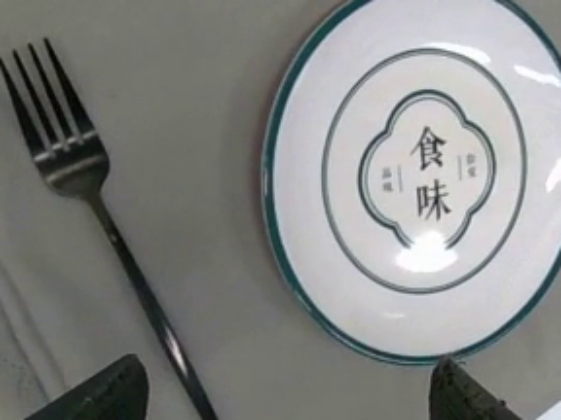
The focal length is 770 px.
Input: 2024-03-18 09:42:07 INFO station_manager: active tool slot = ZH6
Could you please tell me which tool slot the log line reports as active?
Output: Tool slot ZH6
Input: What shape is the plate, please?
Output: The plate is round, looking slightly oval in this view.
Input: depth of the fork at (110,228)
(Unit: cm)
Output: Close to 31.2 cm.
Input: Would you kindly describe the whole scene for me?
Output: A dark metal fork lies on the left of a pale grey surface, and a glossy white plate with a green rim sits on the right, partly out of view. The plate has Chinese characters at its centre, and two dark gripper fingertips show at the bottom edge.
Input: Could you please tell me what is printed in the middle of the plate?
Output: The large characters 食味 are printed there, with smaller characters on either side, inside a decorative frame.
